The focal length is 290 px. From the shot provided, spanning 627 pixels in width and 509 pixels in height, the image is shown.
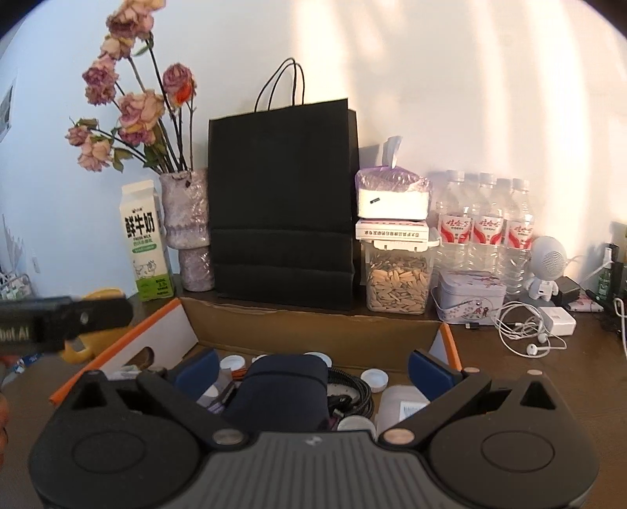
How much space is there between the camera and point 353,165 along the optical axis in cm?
39.9

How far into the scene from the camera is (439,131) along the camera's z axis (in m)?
0.433

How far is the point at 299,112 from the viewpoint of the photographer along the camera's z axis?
386 mm

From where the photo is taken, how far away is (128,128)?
0.356 metres

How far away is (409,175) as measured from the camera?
1.178 feet

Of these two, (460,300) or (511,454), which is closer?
(511,454)

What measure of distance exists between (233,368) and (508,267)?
1.560 feet

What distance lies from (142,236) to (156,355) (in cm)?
28.3

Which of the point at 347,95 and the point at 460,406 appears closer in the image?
the point at 460,406

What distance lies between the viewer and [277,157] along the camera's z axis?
42.1 centimetres

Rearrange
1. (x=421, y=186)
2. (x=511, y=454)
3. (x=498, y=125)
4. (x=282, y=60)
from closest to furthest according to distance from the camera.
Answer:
(x=511, y=454), (x=421, y=186), (x=498, y=125), (x=282, y=60)

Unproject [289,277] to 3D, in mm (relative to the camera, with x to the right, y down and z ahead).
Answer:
(-42, -8, 484)

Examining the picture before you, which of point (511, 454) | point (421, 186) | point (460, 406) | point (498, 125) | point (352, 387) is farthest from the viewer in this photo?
point (498, 125)

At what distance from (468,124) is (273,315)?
46.2 centimetres

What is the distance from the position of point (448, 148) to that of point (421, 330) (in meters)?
0.347

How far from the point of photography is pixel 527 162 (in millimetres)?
402

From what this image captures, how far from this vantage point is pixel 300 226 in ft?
1.467

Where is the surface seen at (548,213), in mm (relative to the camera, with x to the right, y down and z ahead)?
(456, -134, 422)

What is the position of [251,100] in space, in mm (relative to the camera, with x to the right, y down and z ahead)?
(-127, -363, 490)

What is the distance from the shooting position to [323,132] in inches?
15.05

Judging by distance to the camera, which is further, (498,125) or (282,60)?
(282,60)

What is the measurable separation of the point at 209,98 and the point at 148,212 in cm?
28.0

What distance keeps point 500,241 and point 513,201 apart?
0.080 metres
